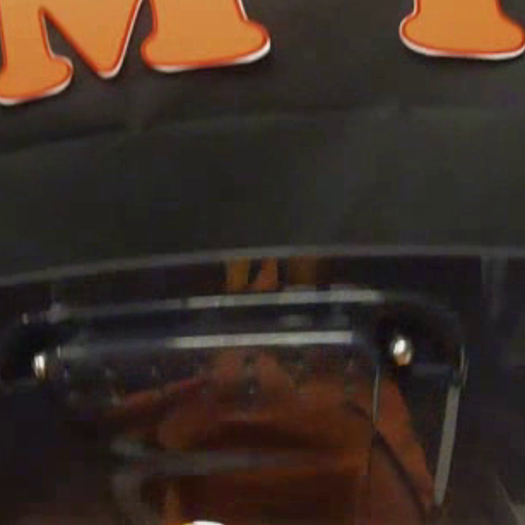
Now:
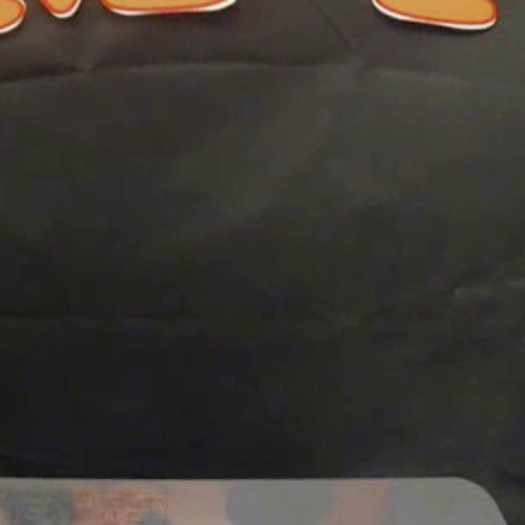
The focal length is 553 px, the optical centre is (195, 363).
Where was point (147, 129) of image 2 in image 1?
[202, 181]
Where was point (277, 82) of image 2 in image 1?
[321, 129]
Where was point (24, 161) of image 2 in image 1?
[87, 217]
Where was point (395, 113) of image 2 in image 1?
[439, 151]
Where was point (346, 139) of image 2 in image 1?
[394, 180]
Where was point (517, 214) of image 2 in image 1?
out of view
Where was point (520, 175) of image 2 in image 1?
out of view
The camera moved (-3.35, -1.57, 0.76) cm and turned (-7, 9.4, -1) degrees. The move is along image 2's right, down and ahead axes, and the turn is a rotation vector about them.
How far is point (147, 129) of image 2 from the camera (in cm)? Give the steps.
Same point in image 1: (202, 181)
Lens distortion: too large to triangulate
Depth by eye ~ 58.8 cm
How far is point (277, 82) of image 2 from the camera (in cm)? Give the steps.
Same point in image 1: (321, 129)
Lens distortion: too large to triangulate
Depth by eye ~ 54.2 cm
